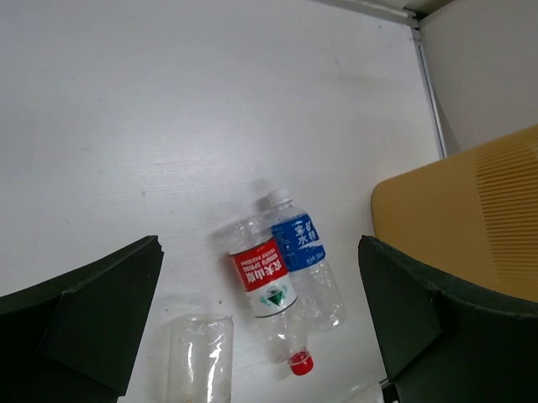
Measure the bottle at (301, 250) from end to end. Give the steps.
Actual span ≈ 21.3 cm
Edge pixels: (278, 188), (331, 328)
Apparent span = √((331 − 278)² + (328 − 188)²) = 150 px
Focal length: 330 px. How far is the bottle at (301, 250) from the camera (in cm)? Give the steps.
Depth = focal length × actual span ÷ apparent span = 330 × 21.3 ÷ 150 = 46.9 cm
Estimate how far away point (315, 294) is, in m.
0.47
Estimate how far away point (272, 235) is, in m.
0.46
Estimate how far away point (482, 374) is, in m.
0.06
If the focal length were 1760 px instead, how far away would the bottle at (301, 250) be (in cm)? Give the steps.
Depth = focal length × actual span ÷ apparent span = 1760 × 21.3 ÷ 150 = 249.9 cm
